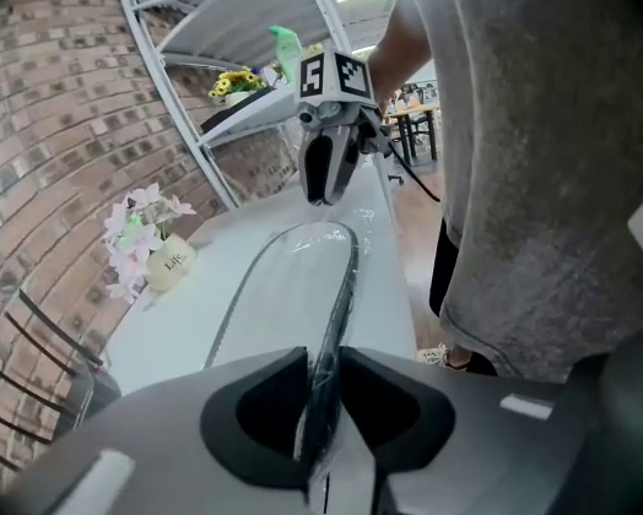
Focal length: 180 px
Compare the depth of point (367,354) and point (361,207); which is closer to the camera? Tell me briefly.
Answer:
I'd say point (367,354).
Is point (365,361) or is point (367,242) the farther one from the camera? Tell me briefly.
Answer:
Point (367,242) is the more distant one.
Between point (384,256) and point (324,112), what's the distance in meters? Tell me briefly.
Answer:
That's roughly 0.194 m.
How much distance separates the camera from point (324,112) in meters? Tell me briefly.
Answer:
Looks like 0.196 m.
